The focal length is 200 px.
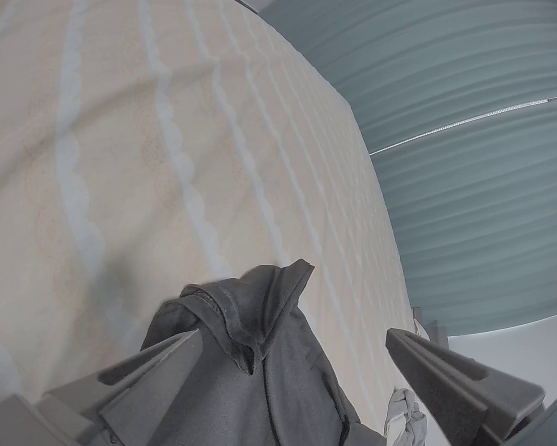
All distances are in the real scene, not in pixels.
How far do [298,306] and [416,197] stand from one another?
1382 mm

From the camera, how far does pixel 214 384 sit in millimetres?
109

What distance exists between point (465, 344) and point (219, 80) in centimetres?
217.7

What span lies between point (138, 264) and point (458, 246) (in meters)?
1.688

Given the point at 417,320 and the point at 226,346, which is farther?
the point at 417,320

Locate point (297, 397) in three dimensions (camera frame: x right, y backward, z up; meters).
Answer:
(0.016, -0.156, -0.172)

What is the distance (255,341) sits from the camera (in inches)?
5.29

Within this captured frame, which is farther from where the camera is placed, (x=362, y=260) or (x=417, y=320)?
(x=417, y=320)

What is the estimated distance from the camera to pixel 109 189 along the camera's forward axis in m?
0.100

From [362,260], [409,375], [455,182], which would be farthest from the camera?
[455,182]

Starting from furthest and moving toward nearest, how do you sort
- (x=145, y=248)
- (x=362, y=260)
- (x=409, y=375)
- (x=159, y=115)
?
(x=362, y=260)
(x=159, y=115)
(x=145, y=248)
(x=409, y=375)

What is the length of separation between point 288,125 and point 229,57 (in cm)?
13.3

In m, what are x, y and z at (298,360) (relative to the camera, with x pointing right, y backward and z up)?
(0.019, -0.173, -0.136)

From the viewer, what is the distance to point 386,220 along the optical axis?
0.916m

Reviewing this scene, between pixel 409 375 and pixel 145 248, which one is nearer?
pixel 409 375

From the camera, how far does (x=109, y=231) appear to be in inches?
3.75

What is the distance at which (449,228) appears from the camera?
43.89 inches

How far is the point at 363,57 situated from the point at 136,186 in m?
1.653

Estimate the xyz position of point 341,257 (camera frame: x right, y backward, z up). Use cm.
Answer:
(10.7, -32.9, -5.8)

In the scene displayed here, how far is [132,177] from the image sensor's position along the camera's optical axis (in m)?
0.112

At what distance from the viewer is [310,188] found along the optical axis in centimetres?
30.2

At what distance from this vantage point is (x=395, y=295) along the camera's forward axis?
2.248 feet

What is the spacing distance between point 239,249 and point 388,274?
676mm
